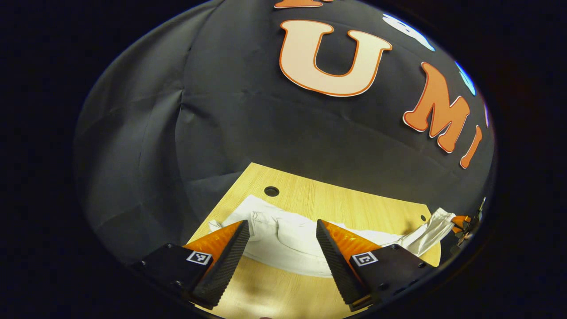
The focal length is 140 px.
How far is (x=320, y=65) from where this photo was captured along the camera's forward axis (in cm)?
25.0

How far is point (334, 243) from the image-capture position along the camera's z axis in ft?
0.306

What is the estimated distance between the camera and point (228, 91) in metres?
0.343

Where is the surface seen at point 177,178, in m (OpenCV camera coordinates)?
(-0.444, 0.074, 0.466)

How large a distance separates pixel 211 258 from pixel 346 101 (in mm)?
397

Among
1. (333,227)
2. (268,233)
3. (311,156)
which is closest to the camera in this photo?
(333,227)

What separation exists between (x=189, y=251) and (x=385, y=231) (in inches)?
24.05

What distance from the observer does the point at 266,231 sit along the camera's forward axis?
0.350 meters

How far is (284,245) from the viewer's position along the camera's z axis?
31.8 cm

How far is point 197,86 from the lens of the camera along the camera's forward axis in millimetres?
309

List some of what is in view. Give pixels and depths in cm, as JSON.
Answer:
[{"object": "wooden table", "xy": [336, 199], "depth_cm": 52.8}]

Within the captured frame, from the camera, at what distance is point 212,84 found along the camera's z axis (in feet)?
1.047

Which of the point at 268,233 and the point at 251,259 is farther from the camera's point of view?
the point at 268,233

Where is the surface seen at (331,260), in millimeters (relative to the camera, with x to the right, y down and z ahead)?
(39, 91, 86)

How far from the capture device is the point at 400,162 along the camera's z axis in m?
0.364

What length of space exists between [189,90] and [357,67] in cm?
46.9

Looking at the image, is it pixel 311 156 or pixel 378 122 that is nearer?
pixel 378 122

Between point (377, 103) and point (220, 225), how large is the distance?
1.828 feet
